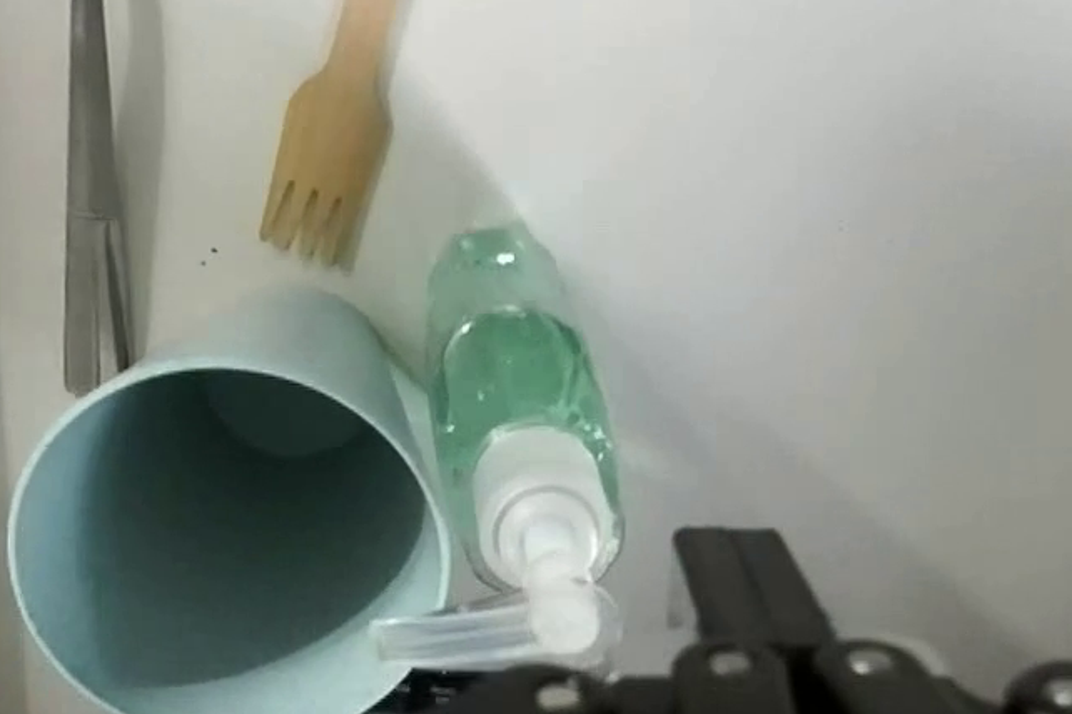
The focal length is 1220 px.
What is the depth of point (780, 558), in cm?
15.4
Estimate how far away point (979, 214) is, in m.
0.364
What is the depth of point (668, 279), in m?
0.366
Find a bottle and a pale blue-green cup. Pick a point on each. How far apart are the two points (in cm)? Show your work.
Bottle: at (513, 387), depth ≈ 24.1 cm
Pale blue-green cup: at (224, 529), depth ≈ 33.7 cm
Difference in the image plane ≈ 8.6 cm
Depth difference = 33.7 - 24.1 = 9.6 cm
Straight-line distance = sqrt(difference in the image plane^2 + depth difference^2) = sqrt(8.6^2 + 9.6^2) = 12.9 cm
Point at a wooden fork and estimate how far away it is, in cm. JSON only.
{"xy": [336, 129], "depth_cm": 34.2}
